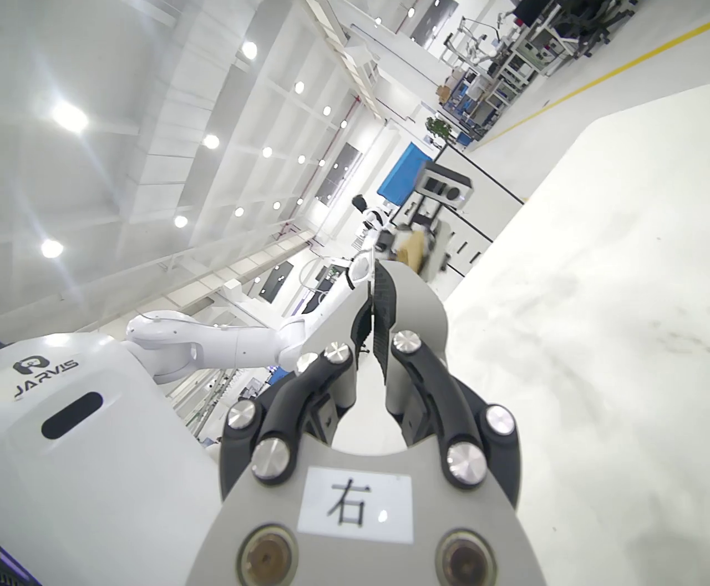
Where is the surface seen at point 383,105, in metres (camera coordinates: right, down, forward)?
(0.454, -3.842, 5.724)

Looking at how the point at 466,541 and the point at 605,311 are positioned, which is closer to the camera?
the point at 466,541

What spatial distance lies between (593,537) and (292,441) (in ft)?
0.79

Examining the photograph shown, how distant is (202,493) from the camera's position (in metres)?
0.32

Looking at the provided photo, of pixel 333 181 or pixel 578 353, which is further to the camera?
pixel 333 181

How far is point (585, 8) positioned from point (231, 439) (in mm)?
5018

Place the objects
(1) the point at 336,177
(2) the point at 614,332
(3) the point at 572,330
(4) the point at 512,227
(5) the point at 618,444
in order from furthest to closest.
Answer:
(1) the point at 336,177 → (4) the point at 512,227 → (3) the point at 572,330 → (2) the point at 614,332 → (5) the point at 618,444

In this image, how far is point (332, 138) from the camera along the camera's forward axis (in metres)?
5.89

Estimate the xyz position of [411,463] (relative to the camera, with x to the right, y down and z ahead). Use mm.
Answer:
(11, 39, 57)

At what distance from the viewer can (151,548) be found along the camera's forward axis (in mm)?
253

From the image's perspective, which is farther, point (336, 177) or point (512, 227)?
point (336, 177)

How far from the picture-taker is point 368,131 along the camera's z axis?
5.80 metres

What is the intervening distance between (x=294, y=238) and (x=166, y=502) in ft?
19.95

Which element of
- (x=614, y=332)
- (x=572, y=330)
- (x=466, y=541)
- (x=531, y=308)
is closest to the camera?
(x=466, y=541)

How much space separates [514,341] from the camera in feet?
1.18

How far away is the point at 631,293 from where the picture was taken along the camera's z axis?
0.795ft

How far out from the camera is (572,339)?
276 mm

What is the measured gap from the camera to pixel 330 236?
19.285ft

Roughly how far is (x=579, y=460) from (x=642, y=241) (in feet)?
0.74

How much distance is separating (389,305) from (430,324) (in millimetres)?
17

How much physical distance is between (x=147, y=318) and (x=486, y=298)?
63.4cm

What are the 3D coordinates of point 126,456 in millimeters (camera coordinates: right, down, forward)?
(-285, 211, 290)

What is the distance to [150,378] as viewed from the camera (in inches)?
14.90
